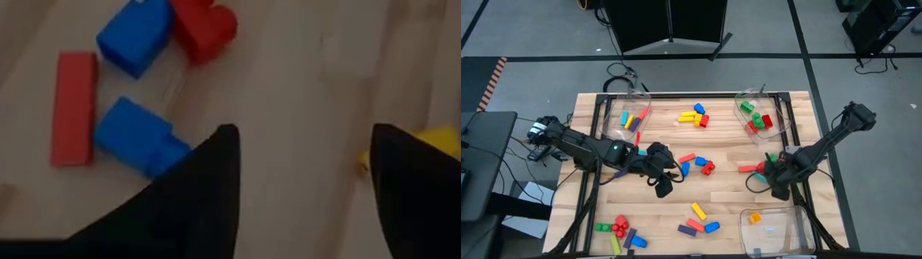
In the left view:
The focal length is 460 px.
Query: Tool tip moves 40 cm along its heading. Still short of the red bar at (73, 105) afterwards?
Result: No
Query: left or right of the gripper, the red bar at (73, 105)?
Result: left
